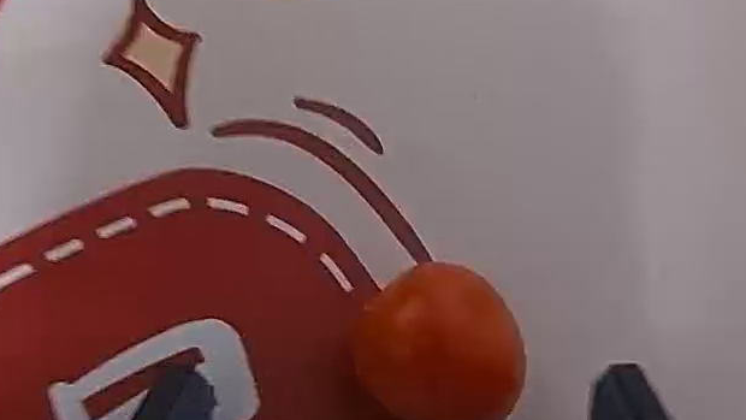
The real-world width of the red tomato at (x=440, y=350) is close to 1.2 in.
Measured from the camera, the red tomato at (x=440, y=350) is 4.6 in away.
